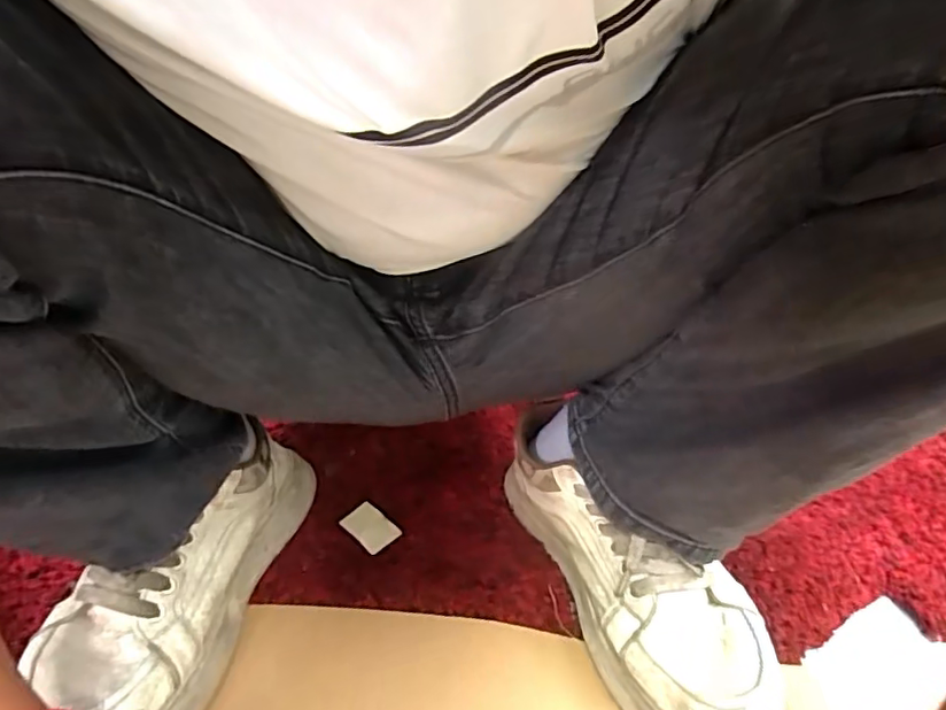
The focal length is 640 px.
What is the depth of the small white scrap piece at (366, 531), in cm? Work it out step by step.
Opposite edges: (352, 510), (389, 545)
Real span ≈ 4.1 cm
Apparent span = sqrt((389 - 352)^2 + (545 - 510)^2) = 51 px
Distance = focal length * real span / apparent span = 640 * 4.1 / 51 = 51.5 cm
